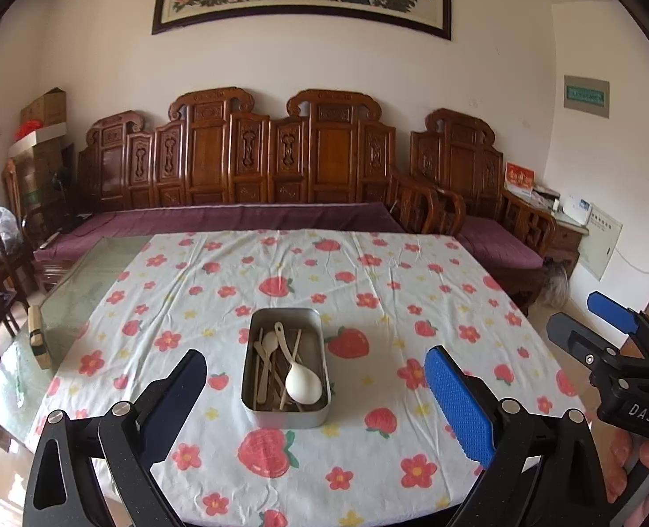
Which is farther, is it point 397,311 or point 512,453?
point 397,311

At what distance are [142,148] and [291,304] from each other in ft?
4.83

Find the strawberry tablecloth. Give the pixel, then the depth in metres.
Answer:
(361, 282), 0.664 metres

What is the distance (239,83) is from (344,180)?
32.86 inches

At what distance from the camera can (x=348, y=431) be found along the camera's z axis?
0.34 meters

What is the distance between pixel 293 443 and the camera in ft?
1.03

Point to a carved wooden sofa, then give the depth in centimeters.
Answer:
(273, 171), 140.4 centimeters

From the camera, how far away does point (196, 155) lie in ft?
4.38

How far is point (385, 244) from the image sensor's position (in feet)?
2.79

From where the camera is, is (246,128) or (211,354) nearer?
(211,354)

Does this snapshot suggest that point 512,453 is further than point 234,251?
No

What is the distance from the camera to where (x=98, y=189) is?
51.12 inches

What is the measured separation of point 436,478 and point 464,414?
0.33 meters

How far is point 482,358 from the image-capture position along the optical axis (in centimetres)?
45.8

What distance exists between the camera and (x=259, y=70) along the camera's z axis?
1.21 meters

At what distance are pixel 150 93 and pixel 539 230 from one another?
241.9 centimetres

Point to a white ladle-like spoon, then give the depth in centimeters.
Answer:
(303, 382), 35.9 centimeters

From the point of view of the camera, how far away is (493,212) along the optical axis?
154.7 centimetres

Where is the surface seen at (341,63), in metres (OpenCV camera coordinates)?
(0.104, -1.123, 1.225)

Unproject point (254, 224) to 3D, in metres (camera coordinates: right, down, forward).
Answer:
(-0.315, -0.177, 1.194)

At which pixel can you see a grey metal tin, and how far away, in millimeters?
(285, 416), 310 millimeters
